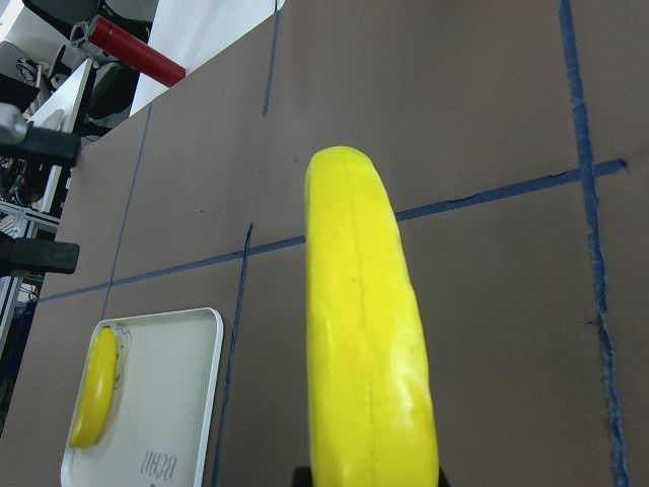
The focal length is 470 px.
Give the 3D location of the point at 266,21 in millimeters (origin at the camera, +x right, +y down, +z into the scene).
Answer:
(-96, -354, 755)

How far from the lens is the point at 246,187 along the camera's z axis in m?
0.65

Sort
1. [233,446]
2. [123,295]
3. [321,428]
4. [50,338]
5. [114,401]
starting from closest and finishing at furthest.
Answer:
[321,428] → [233,446] → [114,401] → [123,295] → [50,338]

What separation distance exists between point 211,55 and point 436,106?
79.7 centimetres

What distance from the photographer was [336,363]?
107 mm

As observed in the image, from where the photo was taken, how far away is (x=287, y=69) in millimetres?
668

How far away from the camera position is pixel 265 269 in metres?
0.57

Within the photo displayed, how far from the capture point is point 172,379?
634 mm

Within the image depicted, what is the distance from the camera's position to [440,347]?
384 millimetres

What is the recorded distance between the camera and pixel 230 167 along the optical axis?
69.7 centimetres

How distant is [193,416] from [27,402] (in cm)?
62.4

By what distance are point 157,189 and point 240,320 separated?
395mm

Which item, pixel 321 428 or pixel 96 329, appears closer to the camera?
pixel 321 428

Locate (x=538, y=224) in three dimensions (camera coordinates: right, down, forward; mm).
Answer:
(163, -13, 359)

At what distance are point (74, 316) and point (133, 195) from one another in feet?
0.90

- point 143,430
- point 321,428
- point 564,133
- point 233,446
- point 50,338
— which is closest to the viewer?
point 321,428

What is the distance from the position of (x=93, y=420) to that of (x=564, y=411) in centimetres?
66.0

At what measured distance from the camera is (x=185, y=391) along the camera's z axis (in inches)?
23.84

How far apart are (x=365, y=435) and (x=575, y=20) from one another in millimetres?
416

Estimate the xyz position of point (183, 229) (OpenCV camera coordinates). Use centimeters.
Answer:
(-22.6, -1.9, 74.3)

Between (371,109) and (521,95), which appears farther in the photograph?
(371,109)

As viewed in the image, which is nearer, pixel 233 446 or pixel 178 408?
pixel 233 446

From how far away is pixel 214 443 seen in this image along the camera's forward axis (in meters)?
0.54
